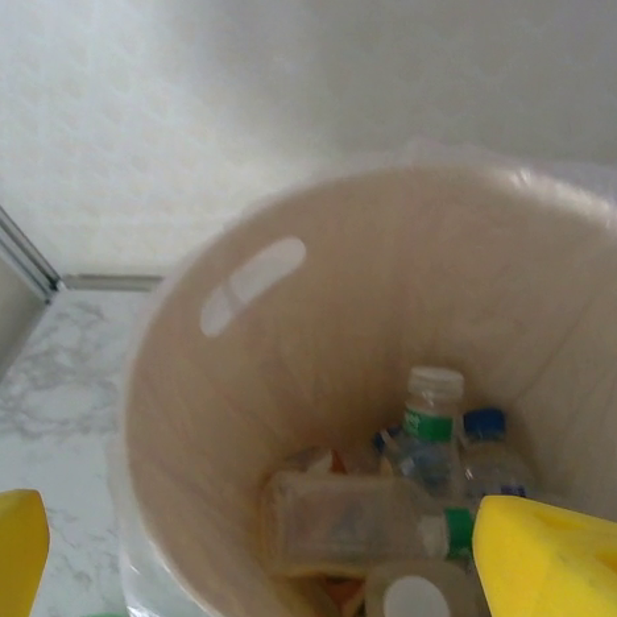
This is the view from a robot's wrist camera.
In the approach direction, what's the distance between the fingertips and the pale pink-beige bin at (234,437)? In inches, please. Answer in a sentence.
Counting only the direction the gripper points, the pale pink-beige bin at (234,437) is ahead of the jaw tips by 8.9 in.

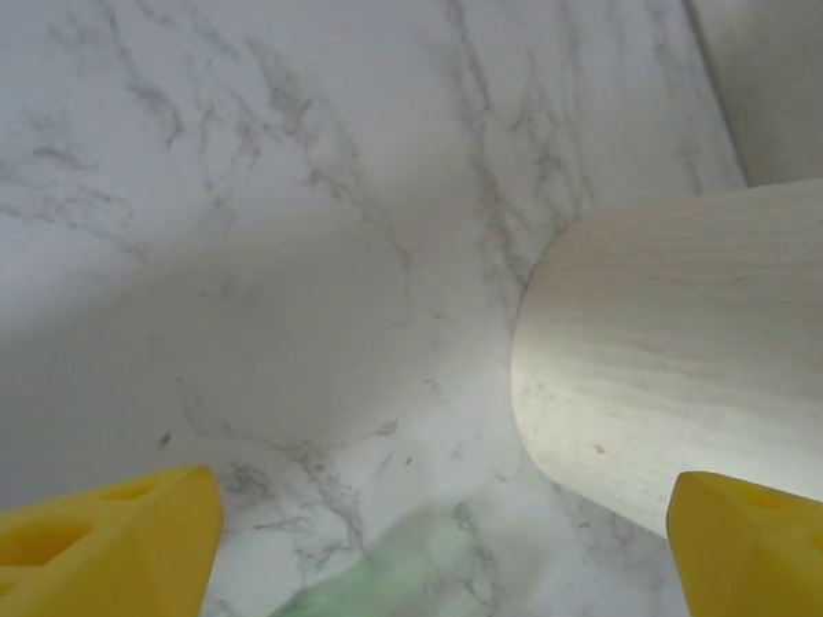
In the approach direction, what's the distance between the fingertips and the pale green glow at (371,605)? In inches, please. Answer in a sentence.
Counting only the direction the gripper points, the pale green glow at (371,605) is ahead of the jaw tips by 4.8 in.

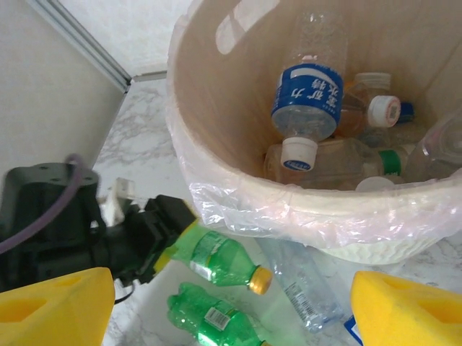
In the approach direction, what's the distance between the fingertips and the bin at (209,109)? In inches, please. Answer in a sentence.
Counting only the direction the gripper points, the bin at (209,109) is ahead of the jaw tips by 7.4 in.

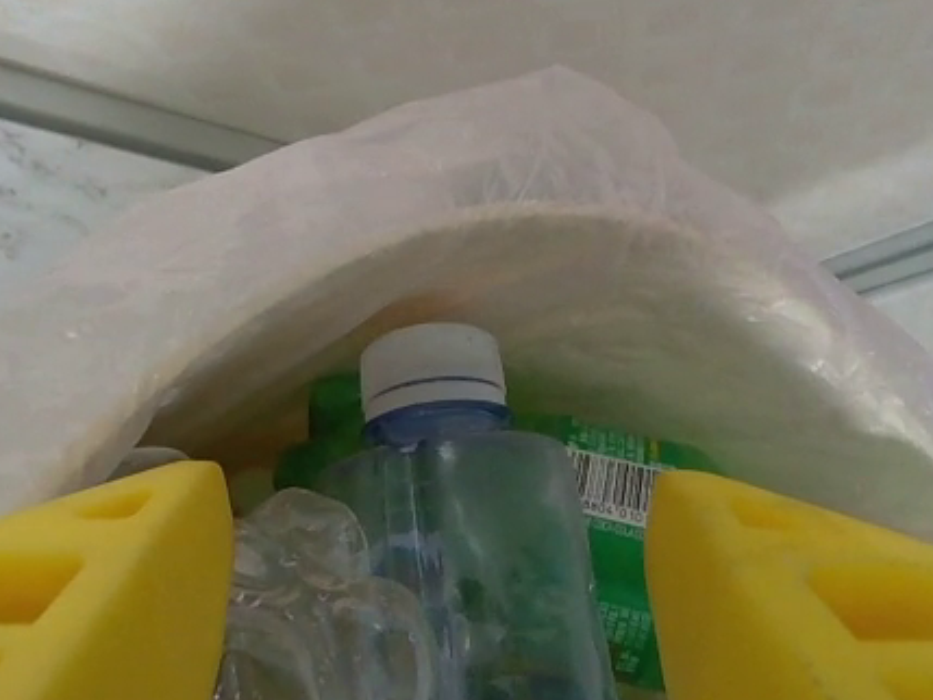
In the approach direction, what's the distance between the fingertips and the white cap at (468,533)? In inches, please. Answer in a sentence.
Counting only the direction the gripper points, the white cap at (468,533) is ahead of the jaw tips by 1.8 in.

